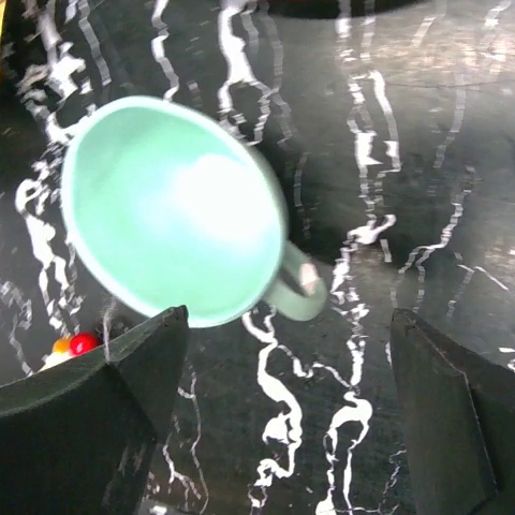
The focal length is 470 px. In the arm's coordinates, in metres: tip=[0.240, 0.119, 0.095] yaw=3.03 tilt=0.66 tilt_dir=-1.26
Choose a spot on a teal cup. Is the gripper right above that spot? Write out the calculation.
Teal cup: pixel (174, 209)
Going straight down, the gripper lands at: (343, 251)
Error right in the image ≈ -0.072 m
Error up in the image ≈ 0.023 m
Image right, in the arm's axes = (cos(yaw), sin(yaw)) = (cos(3.03), sin(3.03)) = (-0.994, 0.111)
Image up, in the arm's axes = (-sin(yaw), cos(yaw)) = (-0.111, -0.994)
Move = error right * image right + error up * image up = -0.072 * (-0.994, 0.111) + 0.023 * (-0.111, -0.994) = (0.069, -0.031) m
Target = tip + move = (0.240, 0.119) + (0.069, -0.031) = (0.309, 0.088) m
Length of the move = sqrt(0.069^2 + (-0.031)^2) = 0.076 m
Lined up (within 0.02 m)? 0.076 >= 0.02, so no
